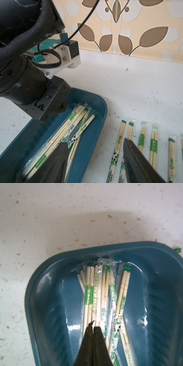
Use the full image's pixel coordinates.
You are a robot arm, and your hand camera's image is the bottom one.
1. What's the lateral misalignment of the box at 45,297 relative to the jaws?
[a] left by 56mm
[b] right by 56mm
[a]
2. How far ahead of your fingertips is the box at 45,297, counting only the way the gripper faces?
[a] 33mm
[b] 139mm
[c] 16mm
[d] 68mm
[a]
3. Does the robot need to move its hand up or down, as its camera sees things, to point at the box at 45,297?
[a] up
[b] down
[a]
